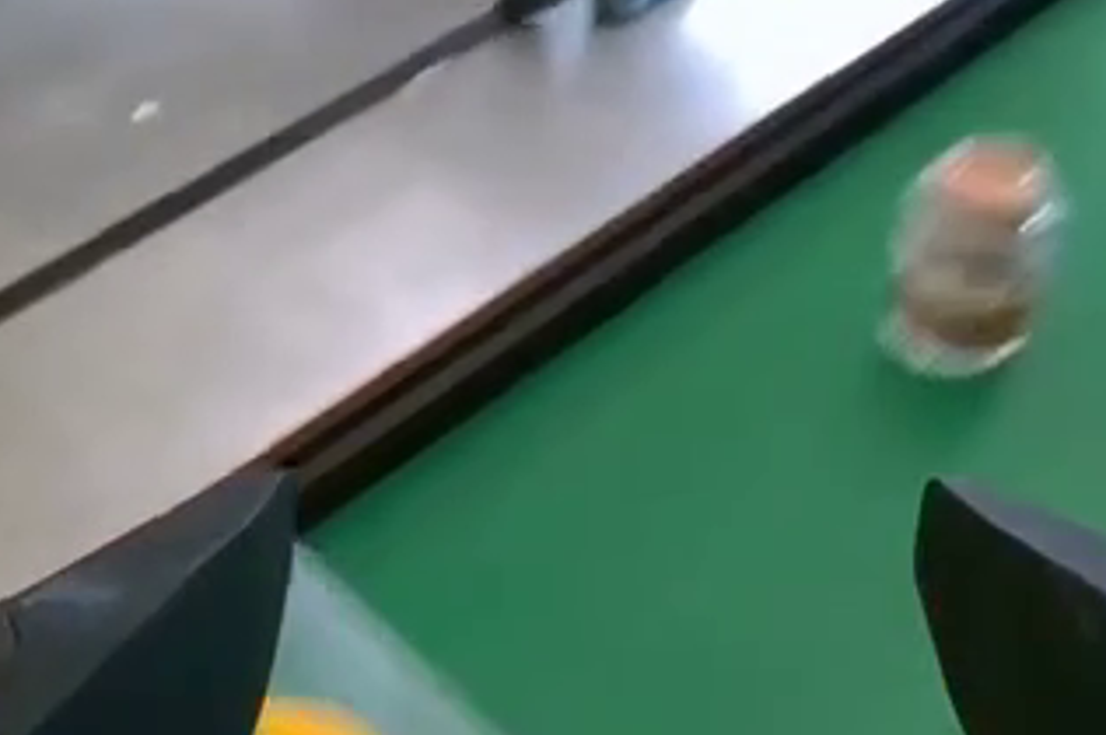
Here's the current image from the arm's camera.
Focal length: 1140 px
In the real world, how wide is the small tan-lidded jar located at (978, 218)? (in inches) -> 1.6 inches
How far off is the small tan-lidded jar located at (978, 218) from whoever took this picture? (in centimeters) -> 30.2 centimeters
